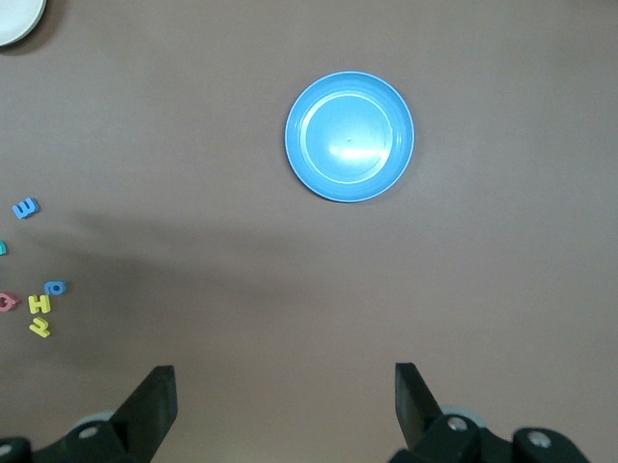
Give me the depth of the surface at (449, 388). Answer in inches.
Around 24.8 in.
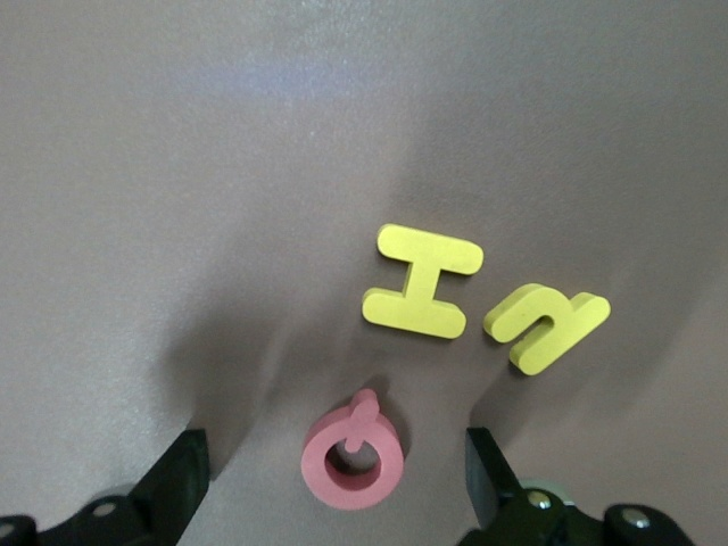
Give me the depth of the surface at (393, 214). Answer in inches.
Around 5.3 in.
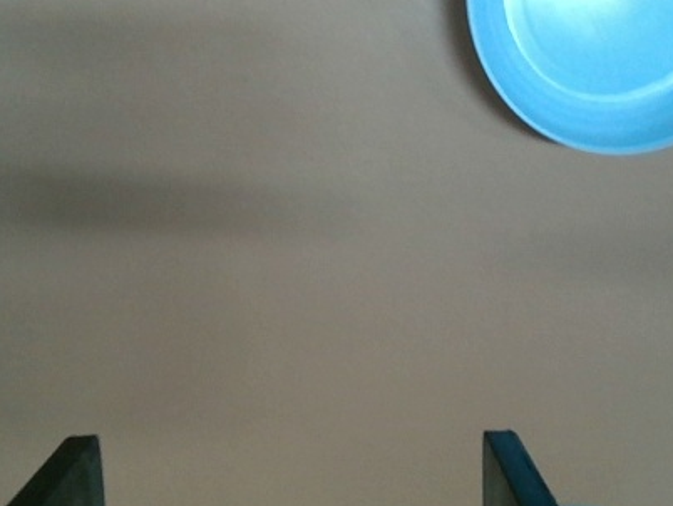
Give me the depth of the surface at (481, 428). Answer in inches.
Around 18.8 in.
